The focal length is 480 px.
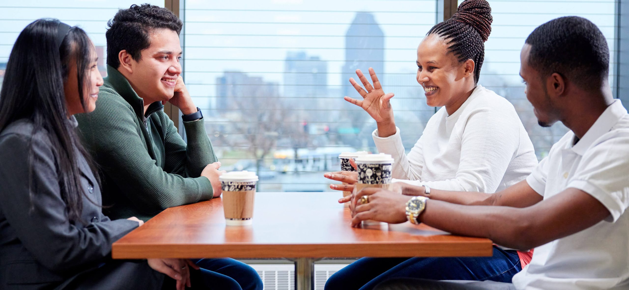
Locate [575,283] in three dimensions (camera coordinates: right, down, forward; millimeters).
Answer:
(565, 299, 1047)

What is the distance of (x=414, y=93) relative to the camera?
2.75m

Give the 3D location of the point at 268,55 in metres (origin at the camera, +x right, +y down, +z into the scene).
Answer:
(-0.26, -0.51, 2.73)

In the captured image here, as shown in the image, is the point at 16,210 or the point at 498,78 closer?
the point at 16,210

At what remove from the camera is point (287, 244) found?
0.96 m

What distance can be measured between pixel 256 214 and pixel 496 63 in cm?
199

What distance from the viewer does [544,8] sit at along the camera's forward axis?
9.11ft

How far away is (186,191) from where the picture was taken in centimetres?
155

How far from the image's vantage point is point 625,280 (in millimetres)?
1046

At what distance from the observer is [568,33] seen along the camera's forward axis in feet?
3.51

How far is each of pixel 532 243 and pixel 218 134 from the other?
202 cm

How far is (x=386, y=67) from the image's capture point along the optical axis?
2754mm

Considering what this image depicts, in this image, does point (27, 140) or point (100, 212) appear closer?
point (27, 140)

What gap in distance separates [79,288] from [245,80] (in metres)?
1.79

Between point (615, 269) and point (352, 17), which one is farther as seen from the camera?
point (352, 17)

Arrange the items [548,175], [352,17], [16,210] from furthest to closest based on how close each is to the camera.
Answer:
[352,17] > [548,175] > [16,210]

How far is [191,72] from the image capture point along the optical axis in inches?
107

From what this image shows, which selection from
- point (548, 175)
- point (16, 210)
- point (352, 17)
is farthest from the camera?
point (352, 17)

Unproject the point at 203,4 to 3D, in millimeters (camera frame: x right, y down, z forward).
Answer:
(-623, -789, 2715)

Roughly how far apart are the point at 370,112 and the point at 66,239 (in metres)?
1.12

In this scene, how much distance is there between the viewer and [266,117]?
8.98ft

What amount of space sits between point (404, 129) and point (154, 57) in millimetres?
1504

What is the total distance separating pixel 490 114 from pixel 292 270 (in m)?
1.46
